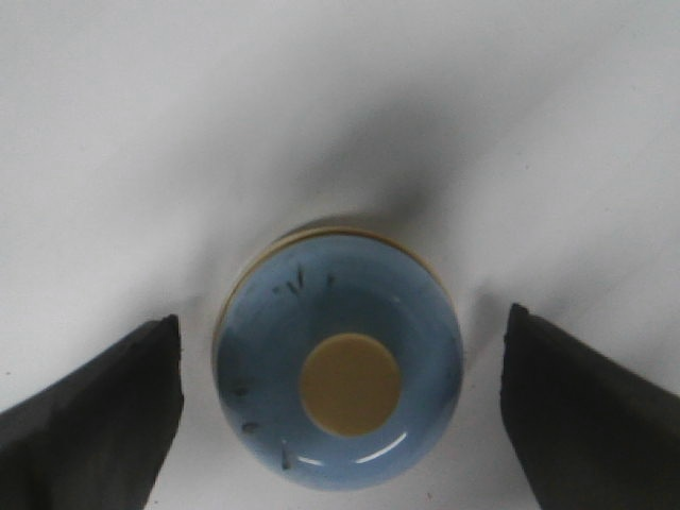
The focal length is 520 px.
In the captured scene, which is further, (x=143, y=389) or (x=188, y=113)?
(x=188, y=113)

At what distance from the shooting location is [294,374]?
4.10 inches

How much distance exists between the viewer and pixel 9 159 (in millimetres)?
138

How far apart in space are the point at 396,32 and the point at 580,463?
113 mm

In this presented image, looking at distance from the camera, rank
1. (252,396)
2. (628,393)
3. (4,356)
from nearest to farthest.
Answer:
(628,393), (252,396), (4,356)

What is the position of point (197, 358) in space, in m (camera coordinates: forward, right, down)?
(0.141, -0.039, 0.034)

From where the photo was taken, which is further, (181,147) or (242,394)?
(181,147)

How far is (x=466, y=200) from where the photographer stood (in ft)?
0.479

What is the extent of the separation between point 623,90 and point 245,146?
0.107 meters

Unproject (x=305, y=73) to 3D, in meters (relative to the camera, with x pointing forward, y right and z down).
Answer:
(0.143, -0.010, -0.043)

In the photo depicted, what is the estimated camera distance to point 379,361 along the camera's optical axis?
3.98 inches

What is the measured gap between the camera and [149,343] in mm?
100

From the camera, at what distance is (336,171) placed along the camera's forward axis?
0.472ft

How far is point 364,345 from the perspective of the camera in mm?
101

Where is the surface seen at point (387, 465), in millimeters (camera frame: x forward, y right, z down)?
(109, 10, 49)

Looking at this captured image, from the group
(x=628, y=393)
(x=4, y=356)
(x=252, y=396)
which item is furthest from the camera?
(x=4, y=356)

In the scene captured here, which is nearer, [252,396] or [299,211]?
[252,396]

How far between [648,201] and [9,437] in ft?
0.517

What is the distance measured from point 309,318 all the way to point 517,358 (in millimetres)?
43

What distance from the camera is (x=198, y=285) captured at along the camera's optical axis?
14.2 centimetres

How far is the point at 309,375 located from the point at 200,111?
0.080 m

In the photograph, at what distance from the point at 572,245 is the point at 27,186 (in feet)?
0.489

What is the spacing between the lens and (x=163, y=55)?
0.463ft
